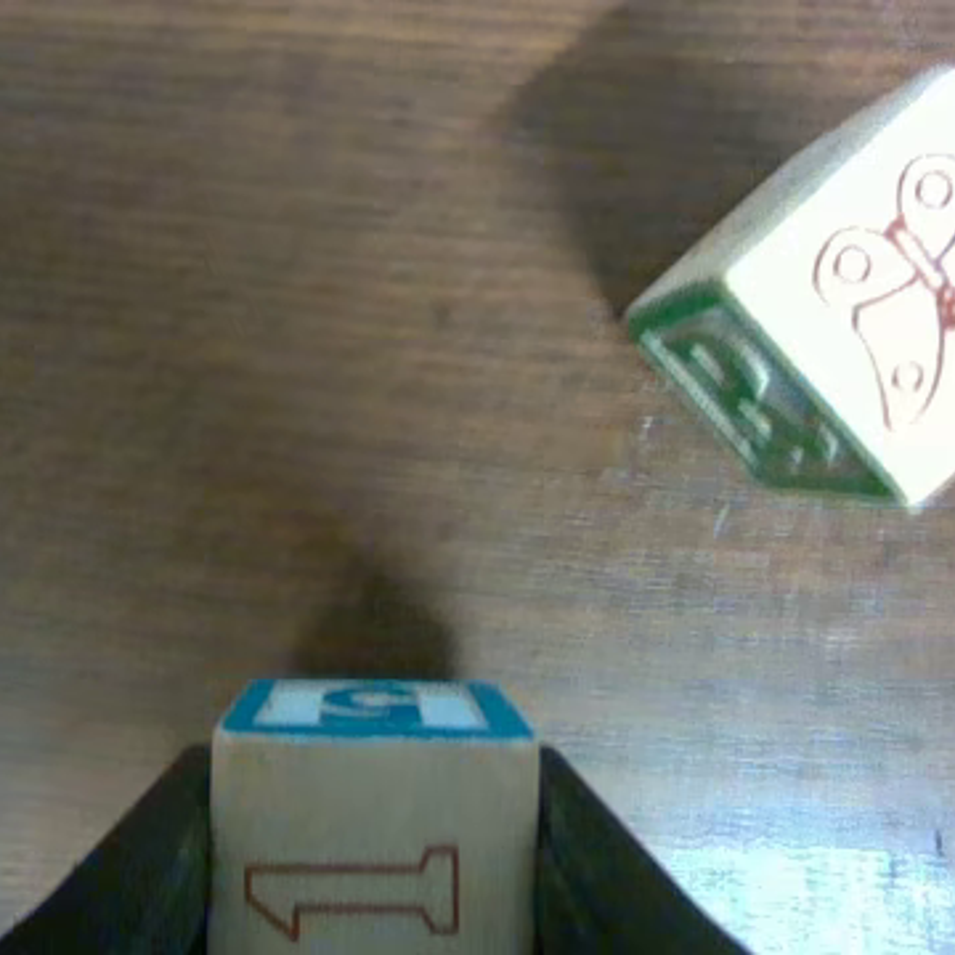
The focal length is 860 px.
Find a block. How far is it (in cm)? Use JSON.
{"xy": [370, 770], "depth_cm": 7.8}
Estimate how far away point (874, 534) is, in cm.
11.7
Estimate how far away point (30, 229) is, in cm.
11.4
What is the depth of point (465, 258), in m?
0.115
